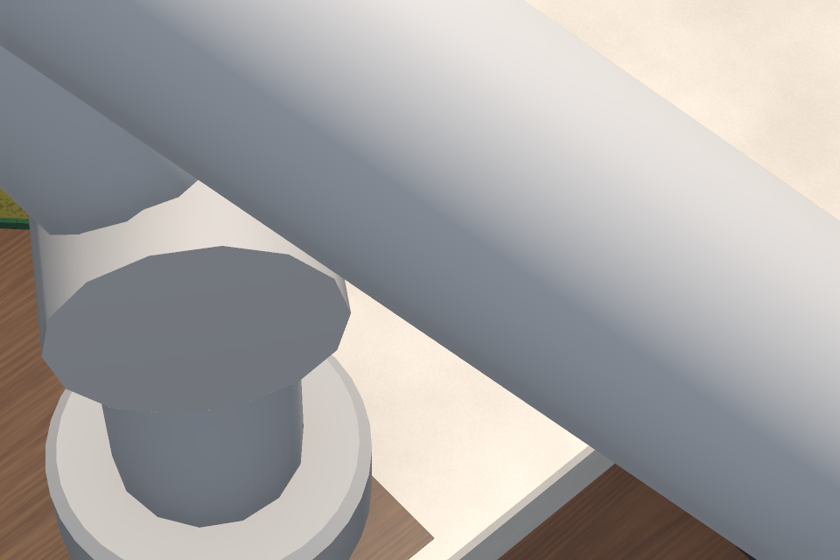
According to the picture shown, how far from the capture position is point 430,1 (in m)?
0.38

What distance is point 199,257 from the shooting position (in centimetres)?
53.2

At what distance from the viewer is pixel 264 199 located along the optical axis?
0.39 metres

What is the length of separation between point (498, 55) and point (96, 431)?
1.156ft

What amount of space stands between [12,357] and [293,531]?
0.443 ft

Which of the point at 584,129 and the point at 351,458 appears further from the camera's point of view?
the point at 351,458

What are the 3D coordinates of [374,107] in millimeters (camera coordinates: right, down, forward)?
(-8, -29, 370)

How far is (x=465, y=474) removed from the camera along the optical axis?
2.402 feet

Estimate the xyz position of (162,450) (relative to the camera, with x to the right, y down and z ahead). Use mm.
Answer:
(-76, 50, 642)

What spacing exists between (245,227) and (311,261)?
0.78 inches

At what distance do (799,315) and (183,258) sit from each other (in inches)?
7.77

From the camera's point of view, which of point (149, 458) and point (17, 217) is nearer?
point (149, 458)

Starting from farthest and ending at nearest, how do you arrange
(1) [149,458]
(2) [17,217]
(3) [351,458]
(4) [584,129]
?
(2) [17,217] > (3) [351,458] > (1) [149,458] > (4) [584,129]

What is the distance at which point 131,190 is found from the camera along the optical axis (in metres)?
0.53

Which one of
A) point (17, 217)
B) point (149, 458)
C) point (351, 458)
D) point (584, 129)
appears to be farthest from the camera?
point (17, 217)

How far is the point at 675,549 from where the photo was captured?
1.40 meters

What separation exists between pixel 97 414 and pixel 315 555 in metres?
0.09

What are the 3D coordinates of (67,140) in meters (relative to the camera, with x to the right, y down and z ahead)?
(-0.082, -0.032, 0.507)

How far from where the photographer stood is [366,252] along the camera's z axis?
1.260 feet

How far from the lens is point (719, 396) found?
37.9 centimetres

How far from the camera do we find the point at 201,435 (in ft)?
2.07

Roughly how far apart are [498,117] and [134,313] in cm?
19.8
